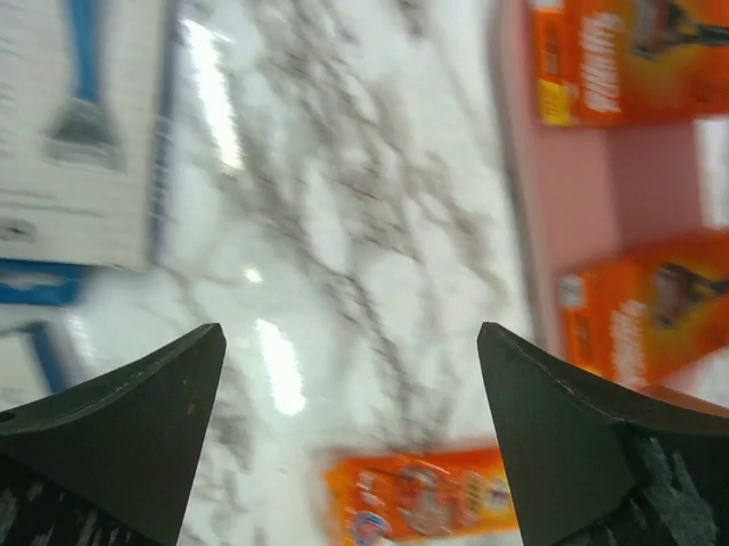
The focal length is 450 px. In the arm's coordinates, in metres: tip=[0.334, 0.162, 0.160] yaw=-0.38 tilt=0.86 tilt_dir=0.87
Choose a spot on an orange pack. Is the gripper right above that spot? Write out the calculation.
Orange pack: pixel (619, 61)
Going straight down, the gripper lands at: (278, 291)
Error right in the image: about 0.223 m
Error up in the image: about 0.153 m
Image right, in the arm's axes = (cos(yaw), sin(yaw)) = (cos(-0.38), sin(-0.38)) = (0.929, -0.371)
Image up, in the arm's axes = (-sin(yaw), cos(yaw)) = (0.371, 0.929)
Move = error right * image right + error up * image up = 0.223 * (0.929, -0.371) + 0.153 * (0.371, 0.929) = (0.264, 0.059) m
Target = tip + move = (0.334, 0.162) + (0.264, 0.059) = (0.598, 0.221) m
Distance to move = sqrt(0.264^2 + 0.059^2) = 0.271 m
Lined up (within 0.02 m)? 0.271 >= 0.02, so no
